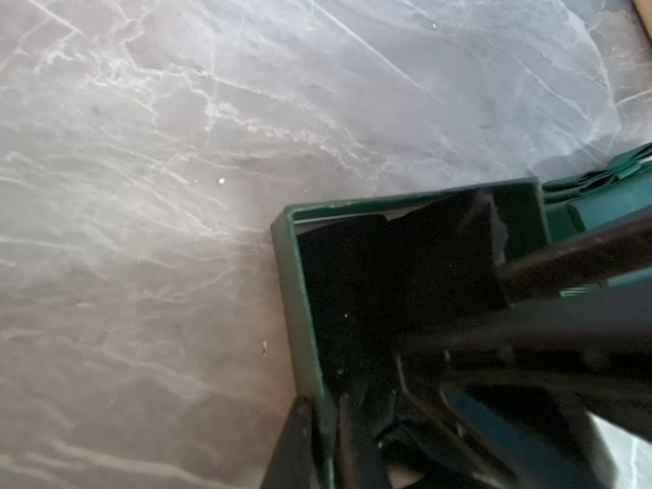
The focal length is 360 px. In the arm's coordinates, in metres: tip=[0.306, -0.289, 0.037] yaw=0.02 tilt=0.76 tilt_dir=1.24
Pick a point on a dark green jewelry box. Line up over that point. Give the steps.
Dark green jewelry box: pixel (297, 296)
Going straight down, the gripper lands at: (327, 412)
Error right in the picture ≈ -0.008 m
Error up in the picture ≈ 0.028 m
Picture right, in the arm's axes = (cos(yaw), sin(yaw)) = (cos(0.02), sin(0.02)) = (1.000, 0.020)
Picture up, in the arm's axes = (-sin(yaw), cos(yaw)) = (-0.020, 1.000)
Move = error right * picture right + error up * picture up = -0.008 * (1.000, 0.020) + 0.028 * (-0.020, 1.000) = (-0.009, 0.028) m
Target = tip + move = (0.306, -0.289) + (-0.009, 0.028) = (0.297, -0.261) m
Length of the move = sqrt((-0.009)^2 + 0.028^2) = 0.029 m
Lined up before the move (within 0.02 m)? 0.029 >= 0.02, so no
